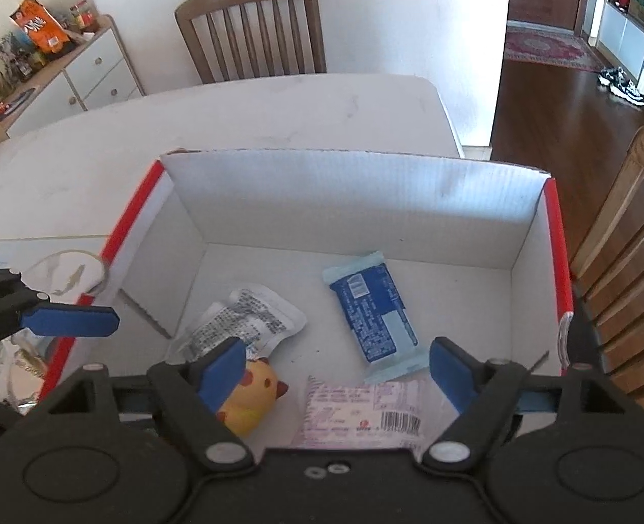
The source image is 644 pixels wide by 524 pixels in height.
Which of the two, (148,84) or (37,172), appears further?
(148,84)

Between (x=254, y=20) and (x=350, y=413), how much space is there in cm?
116.7

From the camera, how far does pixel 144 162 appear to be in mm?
453

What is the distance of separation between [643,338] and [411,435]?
1.12 metres

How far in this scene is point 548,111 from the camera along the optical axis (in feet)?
5.07

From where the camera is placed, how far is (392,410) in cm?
20.3

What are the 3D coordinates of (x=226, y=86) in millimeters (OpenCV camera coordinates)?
(-149, -268, 524)

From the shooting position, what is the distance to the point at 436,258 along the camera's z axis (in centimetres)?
29.3

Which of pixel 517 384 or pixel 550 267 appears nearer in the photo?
pixel 517 384

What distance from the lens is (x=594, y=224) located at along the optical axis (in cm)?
51.0

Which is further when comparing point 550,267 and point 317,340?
point 317,340

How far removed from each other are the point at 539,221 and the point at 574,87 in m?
2.17

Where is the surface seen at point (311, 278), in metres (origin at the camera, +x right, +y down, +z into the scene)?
(-0.009, 0.013, 0.312)

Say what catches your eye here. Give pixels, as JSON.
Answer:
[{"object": "crumpled wrapper", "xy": [17, 366]}]

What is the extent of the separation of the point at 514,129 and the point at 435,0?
2.767ft

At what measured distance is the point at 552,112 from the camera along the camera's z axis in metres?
1.54

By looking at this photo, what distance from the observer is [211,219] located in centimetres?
31.4

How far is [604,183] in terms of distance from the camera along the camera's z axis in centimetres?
125.1
